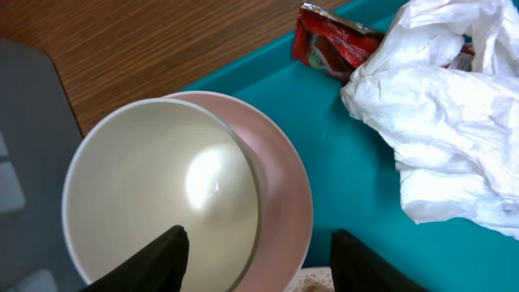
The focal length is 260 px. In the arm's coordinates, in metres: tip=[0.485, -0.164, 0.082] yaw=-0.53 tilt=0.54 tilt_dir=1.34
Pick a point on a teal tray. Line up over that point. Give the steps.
Teal tray: at (456, 256)
Spot straight below the gripper: (268, 221)
Gap right in the image: about 0.106 m
Gap up in the image: about -0.026 m
Image right, in the arm's axes = (cos(yaw), sin(yaw)) = (cos(-0.53), sin(-0.53)) = (0.863, -0.506)
Image up, in the arm's axes = (-sin(yaw), cos(yaw)) = (0.506, 0.863)
Move = gap right * image right + gap up * image up = 0.106 * (0.863, -0.506) + (-0.026) * (0.506, 0.863) = (0.078, -0.076) m
Target = tip + move = (0.485, -0.164) + (0.078, -0.076) = (0.563, -0.240) m
Distance to move = sqrt(0.078^2 + (-0.076)^2) = 0.109 m
Lined up before moving (within 0.02 m)? 0.109 >= 0.02, so no
